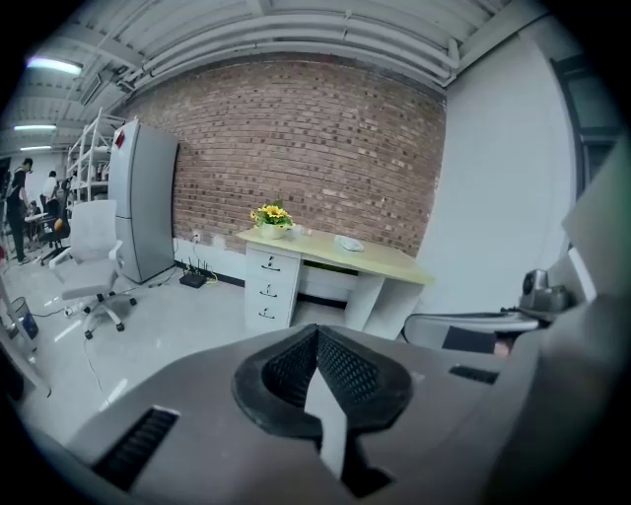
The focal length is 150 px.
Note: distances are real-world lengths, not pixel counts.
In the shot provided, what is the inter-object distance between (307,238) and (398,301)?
2.853 ft

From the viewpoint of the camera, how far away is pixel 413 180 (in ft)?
3.749

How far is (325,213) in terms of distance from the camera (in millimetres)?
1277

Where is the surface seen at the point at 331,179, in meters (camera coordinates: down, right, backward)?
(-0.621, 0.149, -1.188)

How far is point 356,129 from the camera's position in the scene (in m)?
1.044

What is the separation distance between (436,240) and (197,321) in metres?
2.110

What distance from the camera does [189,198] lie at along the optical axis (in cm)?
126.8

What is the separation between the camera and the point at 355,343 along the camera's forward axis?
7.7 cm

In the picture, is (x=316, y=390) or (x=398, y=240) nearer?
(x=316, y=390)

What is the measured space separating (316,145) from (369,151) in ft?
1.478

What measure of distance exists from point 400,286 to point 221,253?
1.717m

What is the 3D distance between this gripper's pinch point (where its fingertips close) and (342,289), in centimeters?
138.2

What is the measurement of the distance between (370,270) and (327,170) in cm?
91.4

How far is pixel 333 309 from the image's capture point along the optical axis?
1454 millimetres

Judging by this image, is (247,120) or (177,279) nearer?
(247,120)

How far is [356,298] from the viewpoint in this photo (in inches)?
47.56

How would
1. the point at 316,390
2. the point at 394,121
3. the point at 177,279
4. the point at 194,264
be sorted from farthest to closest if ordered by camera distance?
the point at 194,264 > the point at 177,279 > the point at 394,121 > the point at 316,390

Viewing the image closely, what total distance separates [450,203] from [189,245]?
8.635 ft

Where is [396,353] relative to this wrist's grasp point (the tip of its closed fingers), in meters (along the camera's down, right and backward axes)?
(-0.004, 0.032, 0.051)

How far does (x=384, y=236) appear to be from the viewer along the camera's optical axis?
4.307 feet

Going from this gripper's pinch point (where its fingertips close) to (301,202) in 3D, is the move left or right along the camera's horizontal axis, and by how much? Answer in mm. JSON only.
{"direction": "left", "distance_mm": 121}

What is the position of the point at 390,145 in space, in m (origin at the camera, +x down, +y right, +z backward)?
(-0.941, 0.676, -1.065)

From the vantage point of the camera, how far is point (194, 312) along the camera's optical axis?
97.9cm

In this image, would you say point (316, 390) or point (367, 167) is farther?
point (367, 167)

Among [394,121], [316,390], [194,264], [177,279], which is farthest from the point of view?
[194,264]

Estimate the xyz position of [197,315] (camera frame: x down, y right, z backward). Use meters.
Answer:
(0.507, -0.933, -0.965)

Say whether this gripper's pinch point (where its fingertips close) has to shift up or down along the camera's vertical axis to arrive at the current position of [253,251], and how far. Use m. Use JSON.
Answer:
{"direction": "up", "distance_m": 0.059}
